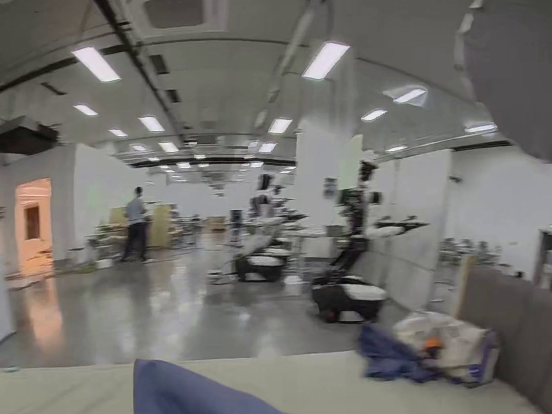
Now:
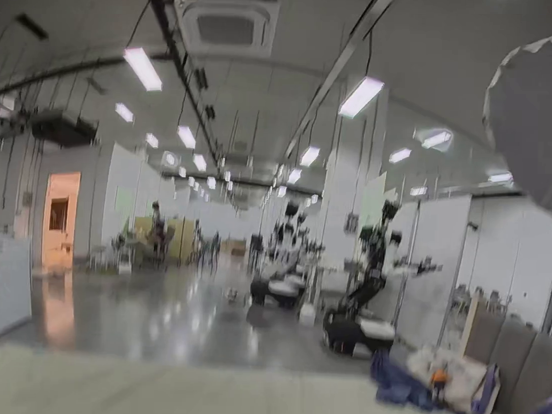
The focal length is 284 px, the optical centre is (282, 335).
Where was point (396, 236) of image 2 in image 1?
[377, 197]
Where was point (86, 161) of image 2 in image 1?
[53, 165]
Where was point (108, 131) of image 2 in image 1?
[70, 132]
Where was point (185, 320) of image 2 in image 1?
[173, 306]
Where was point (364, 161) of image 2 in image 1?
[336, 123]
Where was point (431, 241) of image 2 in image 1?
[413, 198]
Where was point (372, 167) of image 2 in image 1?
[345, 129]
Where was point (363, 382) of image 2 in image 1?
[350, 358]
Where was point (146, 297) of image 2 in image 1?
[130, 289]
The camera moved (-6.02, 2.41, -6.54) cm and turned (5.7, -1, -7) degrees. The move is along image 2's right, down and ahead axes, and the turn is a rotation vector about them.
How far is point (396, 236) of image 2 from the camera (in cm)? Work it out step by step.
Same point in image 1: (377, 197)
Lens distortion: too large to triangulate
Estimated depth: about 230.5 cm
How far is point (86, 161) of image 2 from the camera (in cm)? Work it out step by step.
Same point in image 1: (53, 165)
Lens distortion: too large to triangulate
Estimated depth: about 484.3 cm
